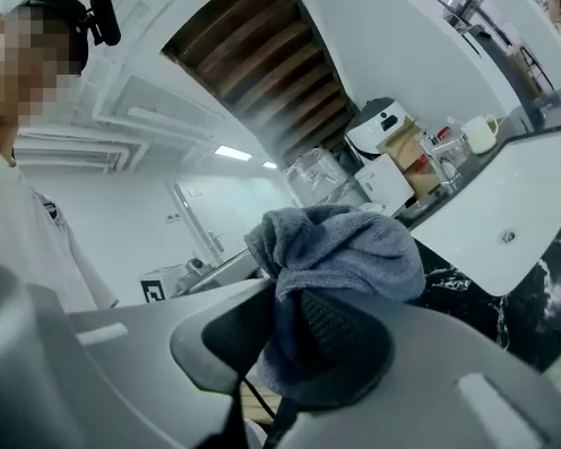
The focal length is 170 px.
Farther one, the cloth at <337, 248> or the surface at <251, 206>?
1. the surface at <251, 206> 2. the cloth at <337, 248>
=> 1
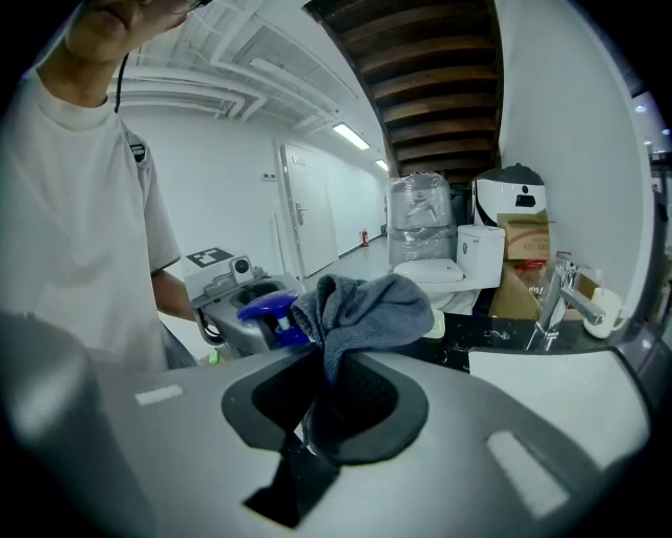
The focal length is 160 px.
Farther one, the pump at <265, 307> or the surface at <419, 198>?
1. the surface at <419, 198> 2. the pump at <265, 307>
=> 1
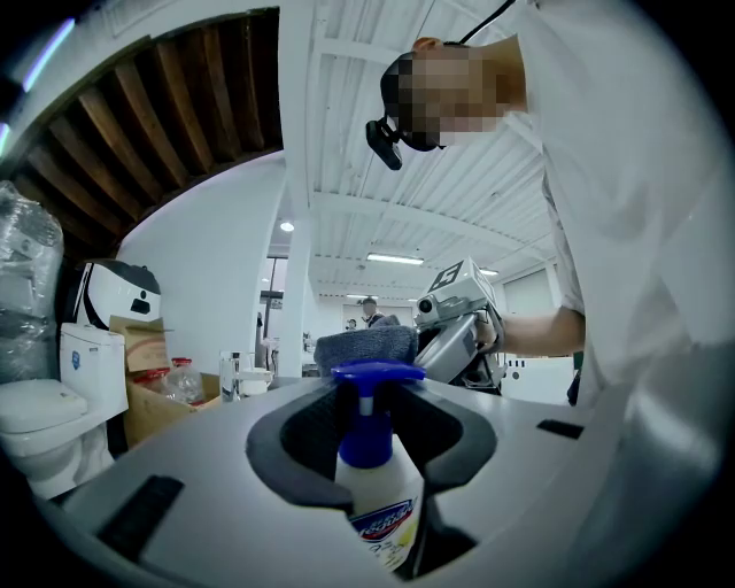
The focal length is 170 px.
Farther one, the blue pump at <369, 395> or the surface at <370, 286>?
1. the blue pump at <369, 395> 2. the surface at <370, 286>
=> 2
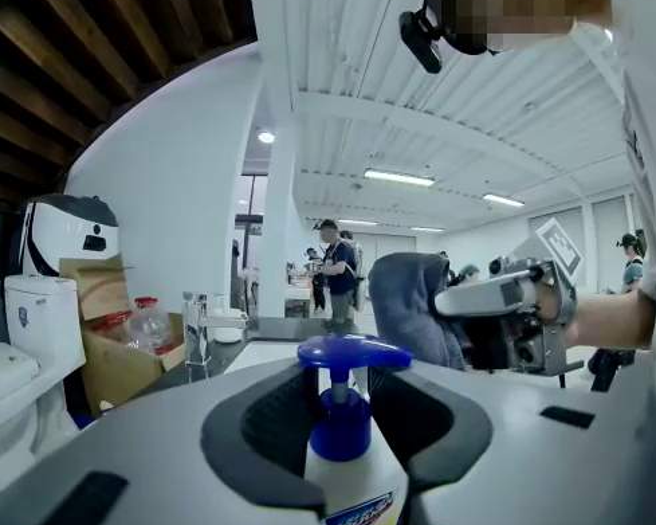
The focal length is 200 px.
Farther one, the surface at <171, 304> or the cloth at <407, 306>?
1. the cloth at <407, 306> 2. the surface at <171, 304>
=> 2
